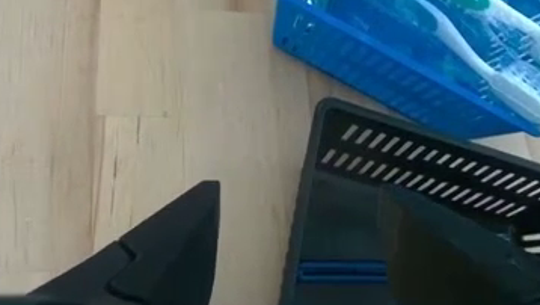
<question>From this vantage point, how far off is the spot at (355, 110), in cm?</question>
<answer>21.5 cm.</answer>
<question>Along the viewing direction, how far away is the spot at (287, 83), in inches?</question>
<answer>10.7 in.</answer>
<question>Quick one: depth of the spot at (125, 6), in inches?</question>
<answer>10.2 in.</answer>
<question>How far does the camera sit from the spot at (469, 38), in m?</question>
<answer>0.250 m.</answer>
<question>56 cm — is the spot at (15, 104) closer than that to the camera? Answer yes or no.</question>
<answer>Yes.</answer>
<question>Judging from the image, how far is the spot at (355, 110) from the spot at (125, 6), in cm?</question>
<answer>13.7 cm.</answer>
